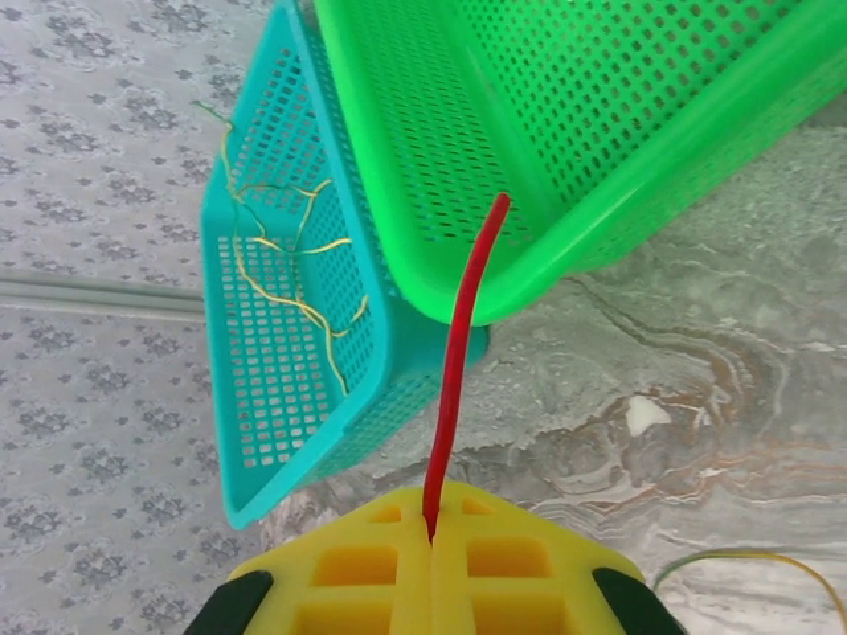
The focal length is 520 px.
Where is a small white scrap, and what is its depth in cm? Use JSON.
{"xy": [642, 416], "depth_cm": 24.3}
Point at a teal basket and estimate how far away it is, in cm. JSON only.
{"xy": [293, 430], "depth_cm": 44.5}
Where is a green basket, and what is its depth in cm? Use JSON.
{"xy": [606, 111], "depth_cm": 26.5}
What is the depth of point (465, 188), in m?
0.288
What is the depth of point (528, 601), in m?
0.059
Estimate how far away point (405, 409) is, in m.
0.348
